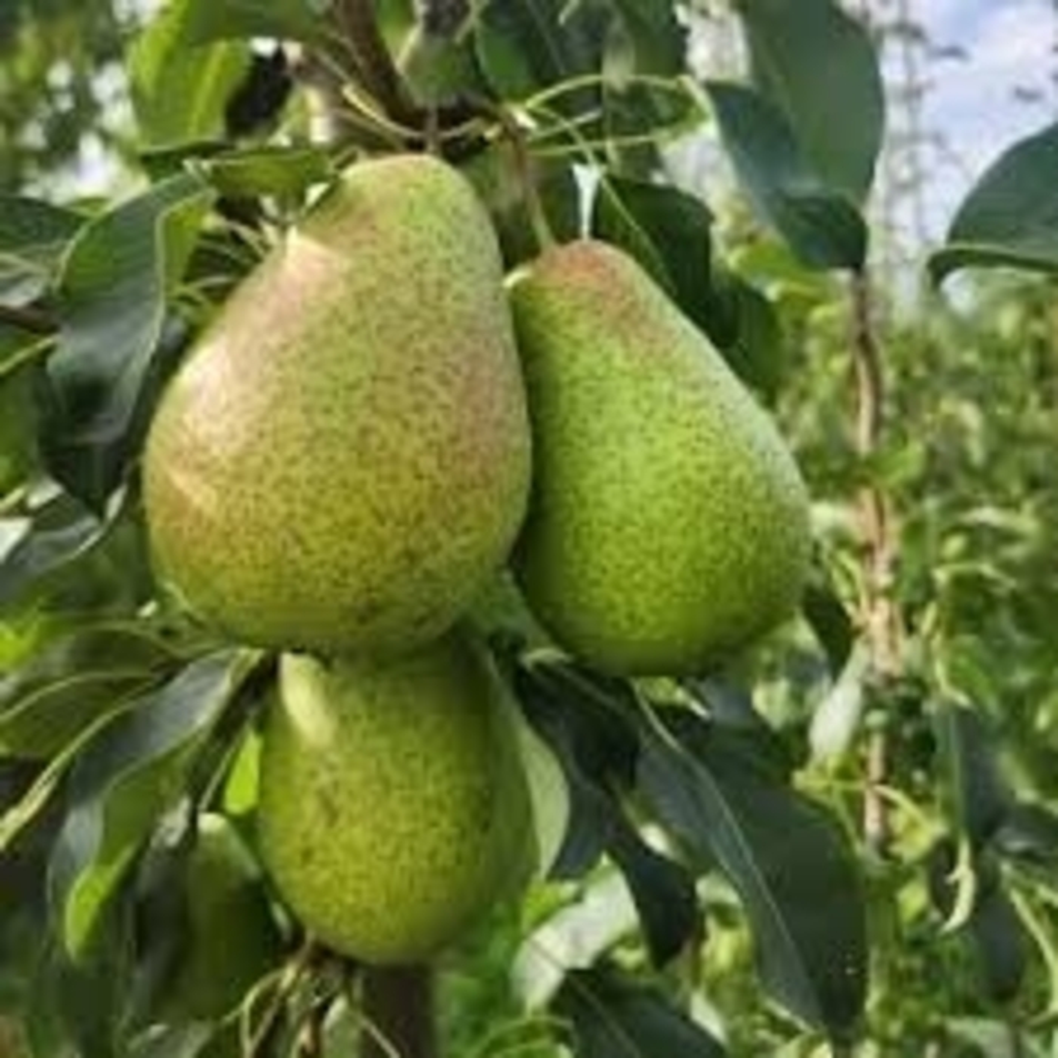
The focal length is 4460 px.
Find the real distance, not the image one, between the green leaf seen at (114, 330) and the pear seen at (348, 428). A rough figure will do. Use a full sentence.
The green leaf seen at (114, 330) and the pear seen at (348, 428) sit about 0.06 meters from each other.
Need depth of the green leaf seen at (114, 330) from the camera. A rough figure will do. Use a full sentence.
Looking through the camera, the green leaf seen at (114, 330) is about 0.92 meters away.
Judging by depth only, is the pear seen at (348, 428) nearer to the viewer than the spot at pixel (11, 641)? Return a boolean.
True
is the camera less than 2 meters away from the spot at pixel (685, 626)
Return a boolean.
True
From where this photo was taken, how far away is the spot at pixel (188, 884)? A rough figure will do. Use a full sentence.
The depth at the spot at pixel (188, 884) is 1.07 meters.
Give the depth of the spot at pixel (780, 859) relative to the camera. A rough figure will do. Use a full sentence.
The range from the camera to the spot at pixel (780, 859) is 1.06 meters.
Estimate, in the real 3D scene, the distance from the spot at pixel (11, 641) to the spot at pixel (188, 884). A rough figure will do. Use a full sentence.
The distance of the spot at pixel (11, 641) from the spot at pixel (188, 884) is about 0.08 meters.
